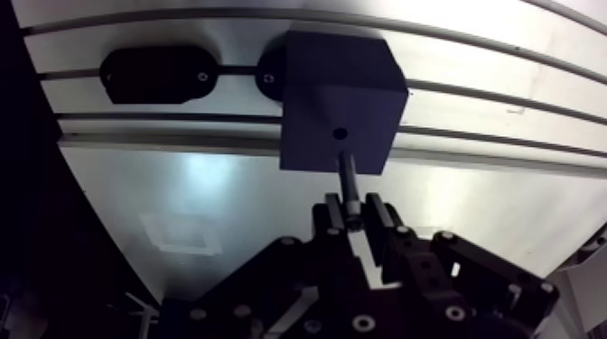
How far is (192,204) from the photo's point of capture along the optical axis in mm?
379

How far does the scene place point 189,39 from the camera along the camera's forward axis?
24.2cm

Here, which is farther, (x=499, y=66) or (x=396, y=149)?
(x=396, y=149)

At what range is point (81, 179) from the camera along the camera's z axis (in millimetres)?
350

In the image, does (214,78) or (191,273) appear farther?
(191,273)

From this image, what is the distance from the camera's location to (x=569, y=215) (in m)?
0.390

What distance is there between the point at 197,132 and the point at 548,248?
1.873ft

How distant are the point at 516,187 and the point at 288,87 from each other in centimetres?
31.4

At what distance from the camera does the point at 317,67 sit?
0.204 m

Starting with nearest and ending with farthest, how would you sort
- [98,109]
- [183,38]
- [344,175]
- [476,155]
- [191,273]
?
1. [344,175]
2. [183,38]
3. [98,109]
4. [476,155]
5. [191,273]

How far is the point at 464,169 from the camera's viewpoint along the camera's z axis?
1.058ft

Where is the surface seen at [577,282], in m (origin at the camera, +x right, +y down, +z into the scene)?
(2.475, 0.946, 2.109)

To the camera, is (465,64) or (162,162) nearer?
(465,64)

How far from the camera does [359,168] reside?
242 mm

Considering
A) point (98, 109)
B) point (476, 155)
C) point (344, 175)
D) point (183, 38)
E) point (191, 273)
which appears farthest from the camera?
point (191, 273)

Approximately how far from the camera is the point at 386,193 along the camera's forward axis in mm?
359

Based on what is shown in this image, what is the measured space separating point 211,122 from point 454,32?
0.726 feet

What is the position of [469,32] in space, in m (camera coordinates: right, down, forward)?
(0.138, -0.108, 0.226)

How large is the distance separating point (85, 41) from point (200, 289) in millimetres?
455

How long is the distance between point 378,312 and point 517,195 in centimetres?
36.6

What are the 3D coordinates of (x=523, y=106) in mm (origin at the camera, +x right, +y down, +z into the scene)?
(224, -64, 274)

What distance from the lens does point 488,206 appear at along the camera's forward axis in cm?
37.2

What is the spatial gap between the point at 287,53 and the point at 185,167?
17.2 cm
